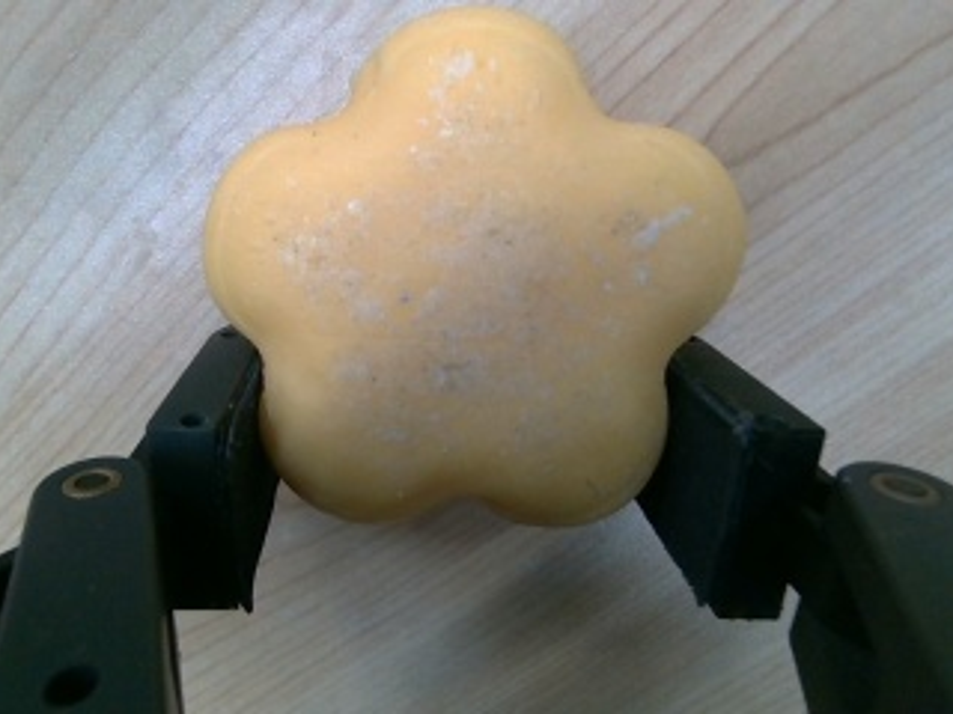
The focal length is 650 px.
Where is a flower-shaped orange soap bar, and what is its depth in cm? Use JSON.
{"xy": [475, 242], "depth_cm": 6.8}
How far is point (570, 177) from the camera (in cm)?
6.7
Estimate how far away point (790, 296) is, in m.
0.101
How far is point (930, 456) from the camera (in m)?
0.105
